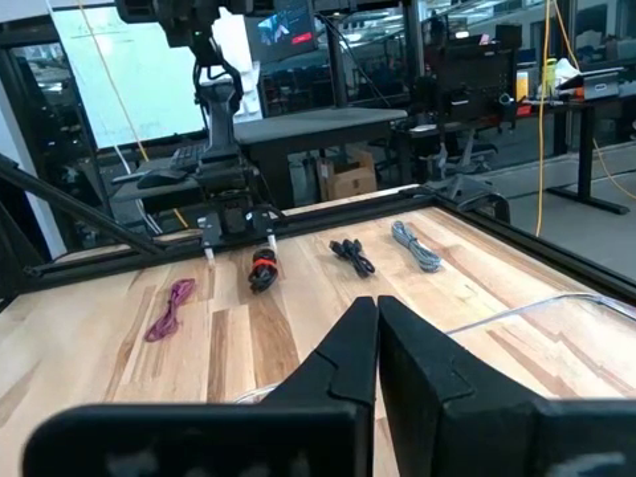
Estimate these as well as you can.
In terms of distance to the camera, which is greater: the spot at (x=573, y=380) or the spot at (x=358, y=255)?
The spot at (x=358, y=255).
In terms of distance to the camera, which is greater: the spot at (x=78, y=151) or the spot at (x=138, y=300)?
The spot at (x=78, y=151).
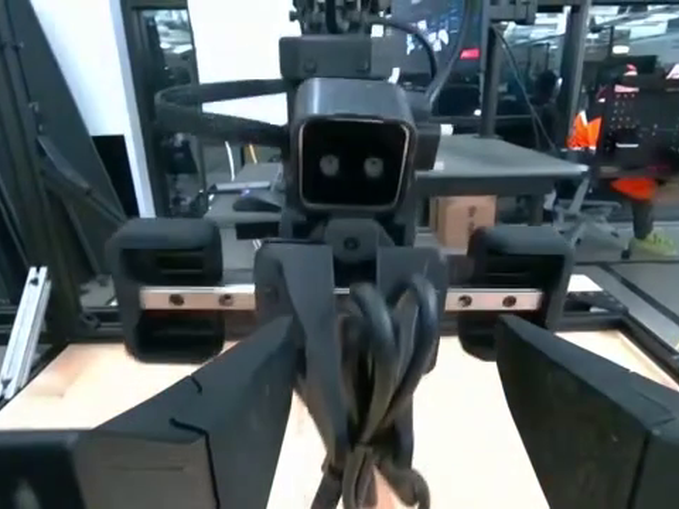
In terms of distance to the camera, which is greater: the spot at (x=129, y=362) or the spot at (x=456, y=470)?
The spot at (x=129, y=362).
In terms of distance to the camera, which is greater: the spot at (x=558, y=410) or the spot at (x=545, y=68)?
The spot at (x=545, y=68).
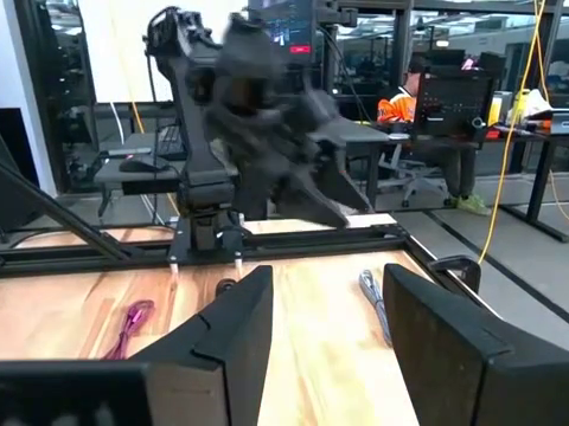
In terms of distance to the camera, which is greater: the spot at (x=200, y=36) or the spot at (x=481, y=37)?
The spot at (x=481, y=37).
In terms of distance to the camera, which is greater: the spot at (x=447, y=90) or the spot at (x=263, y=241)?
The spot at (x=447, y=90).
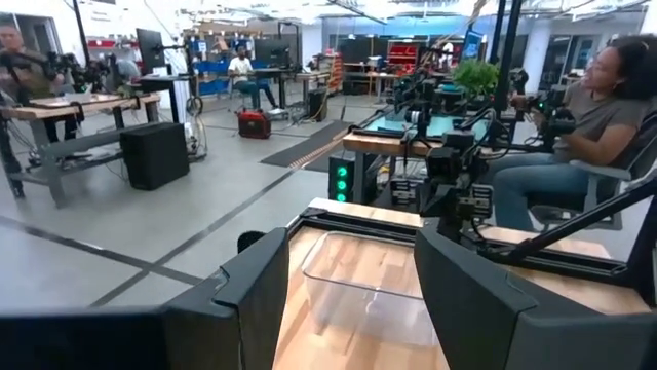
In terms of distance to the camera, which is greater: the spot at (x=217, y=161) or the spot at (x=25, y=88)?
The spot at (x=217, y=161).
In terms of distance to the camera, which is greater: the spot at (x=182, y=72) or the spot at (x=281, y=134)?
The spot at (x=281, y=134).
